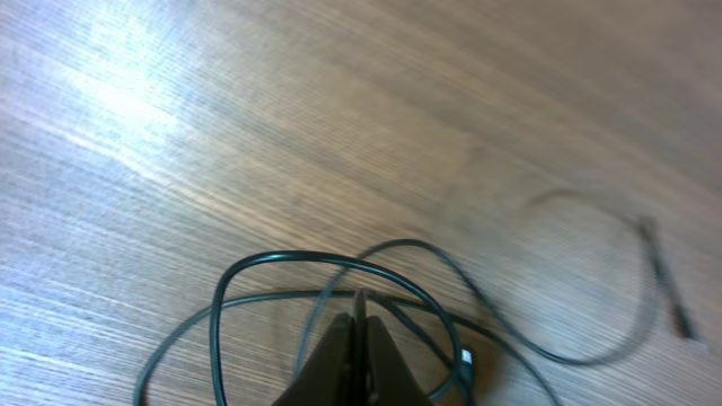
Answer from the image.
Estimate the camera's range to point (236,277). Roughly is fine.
19 centimetres
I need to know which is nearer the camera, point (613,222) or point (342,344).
point (342,344)
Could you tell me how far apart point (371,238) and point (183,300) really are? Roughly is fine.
10 centimetres
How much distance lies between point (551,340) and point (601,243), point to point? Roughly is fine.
7 centimetres
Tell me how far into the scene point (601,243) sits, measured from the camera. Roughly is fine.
23 centimetres
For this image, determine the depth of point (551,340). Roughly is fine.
23 centimetres
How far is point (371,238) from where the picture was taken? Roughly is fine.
20 centimetres
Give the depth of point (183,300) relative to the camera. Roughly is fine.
19 centimetres
